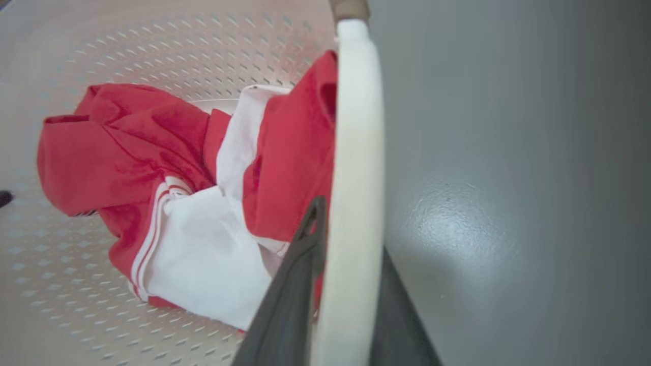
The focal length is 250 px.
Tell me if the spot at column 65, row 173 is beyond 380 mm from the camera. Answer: No.
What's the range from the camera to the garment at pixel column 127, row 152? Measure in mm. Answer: About 170 mm.
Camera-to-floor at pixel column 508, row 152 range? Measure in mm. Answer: About 173 mm.
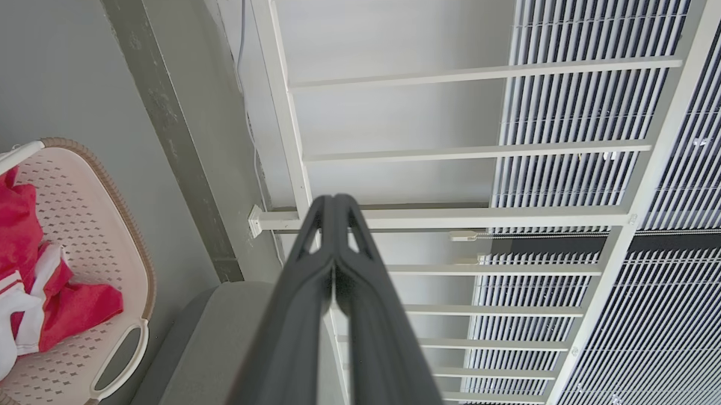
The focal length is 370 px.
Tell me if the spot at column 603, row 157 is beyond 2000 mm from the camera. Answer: No.
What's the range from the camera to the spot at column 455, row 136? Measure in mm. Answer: About 1088 mm.
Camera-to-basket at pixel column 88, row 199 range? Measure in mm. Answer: About 408 mm.
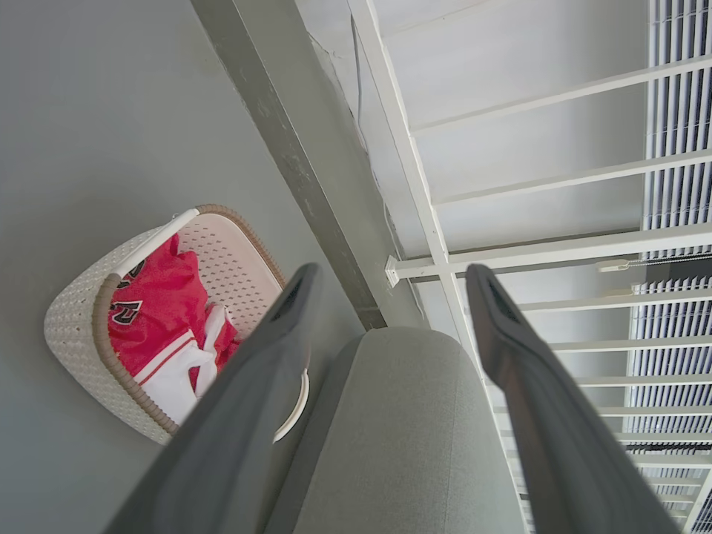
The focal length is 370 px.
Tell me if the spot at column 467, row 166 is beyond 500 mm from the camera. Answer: Yes.
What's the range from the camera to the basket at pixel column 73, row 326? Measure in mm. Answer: About 319 mm.
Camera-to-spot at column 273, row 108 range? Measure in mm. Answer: About 673 mm.
